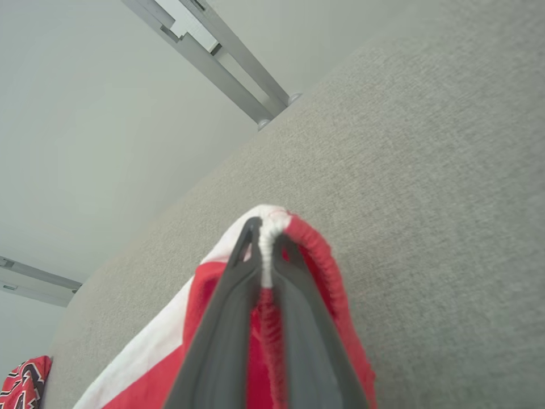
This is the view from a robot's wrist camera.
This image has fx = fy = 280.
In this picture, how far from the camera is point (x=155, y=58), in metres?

0.521 metres.

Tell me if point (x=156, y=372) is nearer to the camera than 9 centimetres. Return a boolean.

False

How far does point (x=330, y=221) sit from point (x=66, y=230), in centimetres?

92.2 centimetres.

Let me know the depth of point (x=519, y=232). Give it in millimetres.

116 millimetres.

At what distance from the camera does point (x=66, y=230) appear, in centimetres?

81.2 centimetres.

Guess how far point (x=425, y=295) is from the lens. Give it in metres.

0.127 metres.

